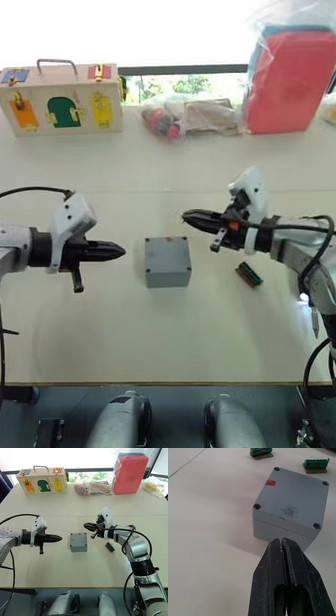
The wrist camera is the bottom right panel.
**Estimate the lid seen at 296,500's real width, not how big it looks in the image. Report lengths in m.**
approx. 0.069 m

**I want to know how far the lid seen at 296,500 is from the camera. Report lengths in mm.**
approx. 145 mm

